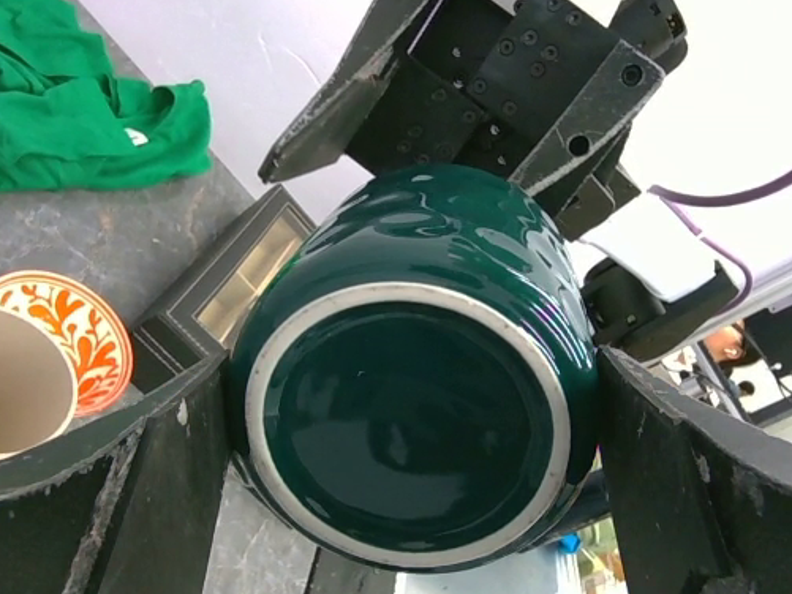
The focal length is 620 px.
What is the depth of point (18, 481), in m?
0.074
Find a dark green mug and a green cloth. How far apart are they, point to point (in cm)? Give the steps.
Dark green mug: pixel (413, 402), depth ≈ 12.2 cm
Green cloth: pixel (52, 124), depth ≈ 56.6 cm
Offset in the image plane ≈ 38.1 cm
Depth offset = 56.6 − 12.2 = 44.4 cm
Distance = √(offset in the image plane² + depth offset²) = √(38.1² + 44.4²) = 58.5 cm
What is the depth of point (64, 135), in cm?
56.9
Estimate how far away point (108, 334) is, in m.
0.483
